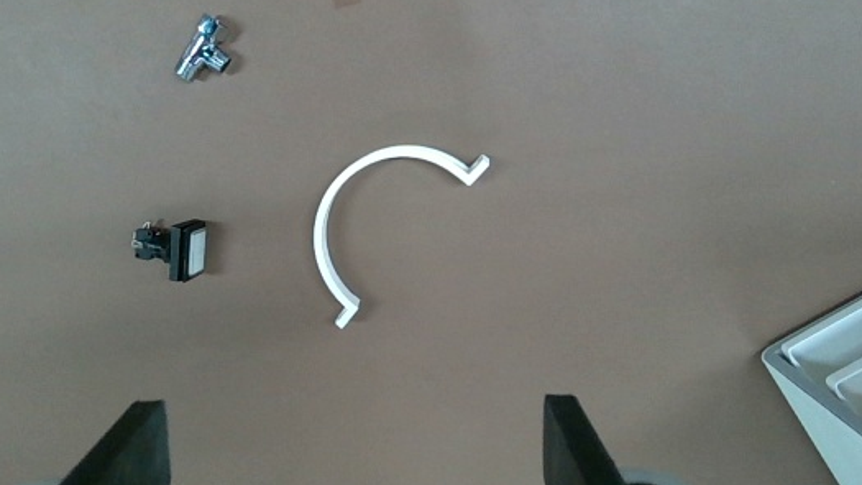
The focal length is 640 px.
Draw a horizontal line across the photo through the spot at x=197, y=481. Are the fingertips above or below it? above
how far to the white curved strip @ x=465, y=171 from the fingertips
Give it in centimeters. 39.0cm
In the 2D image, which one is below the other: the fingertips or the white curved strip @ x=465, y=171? the fingertips
